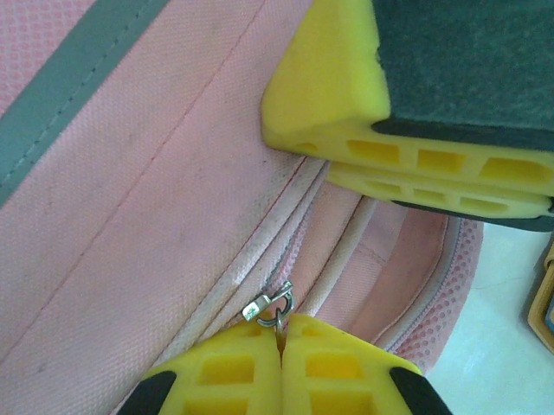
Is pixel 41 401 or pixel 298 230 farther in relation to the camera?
pixel 298 230

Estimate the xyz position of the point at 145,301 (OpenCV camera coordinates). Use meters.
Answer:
(-0.029, 0.021, 0.074)

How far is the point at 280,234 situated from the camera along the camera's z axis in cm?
8.7

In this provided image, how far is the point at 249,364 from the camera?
0.07 meters

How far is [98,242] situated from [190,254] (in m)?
0.02

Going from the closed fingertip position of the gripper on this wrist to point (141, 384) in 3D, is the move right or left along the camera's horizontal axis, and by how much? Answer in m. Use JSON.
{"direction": "left", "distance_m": 0.026}

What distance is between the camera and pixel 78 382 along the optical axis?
0.221 ft

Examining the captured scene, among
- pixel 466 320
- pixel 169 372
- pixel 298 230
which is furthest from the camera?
pixel 466 320

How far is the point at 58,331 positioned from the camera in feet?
0.22

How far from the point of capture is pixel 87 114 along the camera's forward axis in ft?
0.23

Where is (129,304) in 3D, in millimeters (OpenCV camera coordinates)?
(-32, 21, 73)

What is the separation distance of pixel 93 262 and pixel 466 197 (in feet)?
0.28

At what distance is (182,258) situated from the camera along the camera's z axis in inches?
3.04

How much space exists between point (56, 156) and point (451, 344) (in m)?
0.23

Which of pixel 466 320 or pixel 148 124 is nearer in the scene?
pixel 148 124

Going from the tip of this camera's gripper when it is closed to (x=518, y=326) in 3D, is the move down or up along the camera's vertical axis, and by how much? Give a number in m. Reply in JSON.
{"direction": "down", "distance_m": 0.049}

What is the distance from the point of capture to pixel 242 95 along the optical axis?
0.272 feet

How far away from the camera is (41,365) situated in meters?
0.07

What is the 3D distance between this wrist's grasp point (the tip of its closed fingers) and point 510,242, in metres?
0.23

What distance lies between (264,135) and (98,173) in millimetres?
38

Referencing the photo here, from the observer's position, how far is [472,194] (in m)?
0.07

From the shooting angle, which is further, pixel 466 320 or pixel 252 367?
pixel 466 320

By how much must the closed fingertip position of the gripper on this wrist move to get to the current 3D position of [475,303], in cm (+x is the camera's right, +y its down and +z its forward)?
(13.1, 3.0, 13.3)

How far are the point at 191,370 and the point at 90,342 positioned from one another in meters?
0.02

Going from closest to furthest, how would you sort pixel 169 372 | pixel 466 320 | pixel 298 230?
pixel 169 372
pixel 298 230
pixel 466 320

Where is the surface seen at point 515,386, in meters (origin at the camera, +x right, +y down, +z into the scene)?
(0.162, 0.122, 0.229)

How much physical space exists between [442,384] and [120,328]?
8.28 inches
